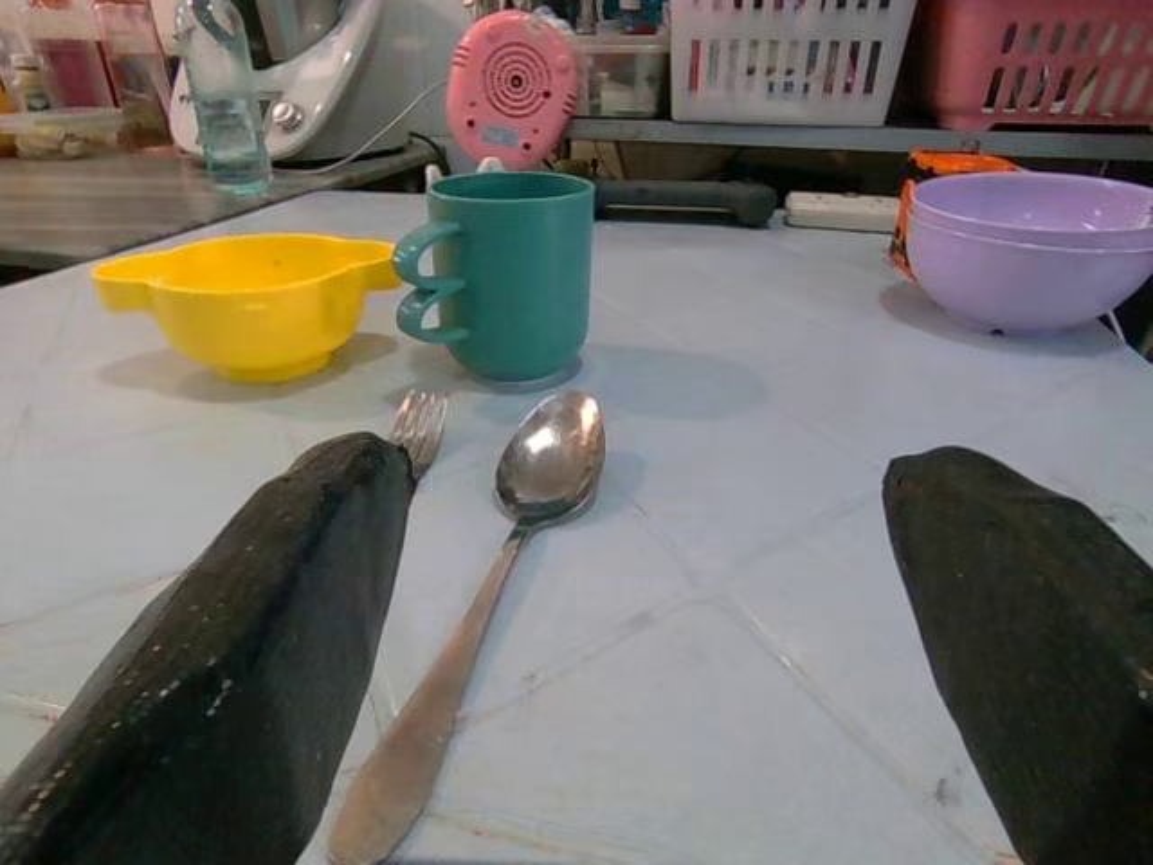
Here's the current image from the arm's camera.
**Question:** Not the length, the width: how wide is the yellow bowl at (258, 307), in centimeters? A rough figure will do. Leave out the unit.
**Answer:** 12

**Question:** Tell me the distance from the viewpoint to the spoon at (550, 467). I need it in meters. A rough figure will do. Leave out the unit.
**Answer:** 0.25

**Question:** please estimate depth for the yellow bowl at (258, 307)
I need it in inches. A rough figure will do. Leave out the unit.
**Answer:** 13

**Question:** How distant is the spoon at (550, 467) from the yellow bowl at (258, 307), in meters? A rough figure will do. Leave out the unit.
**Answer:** 0.17

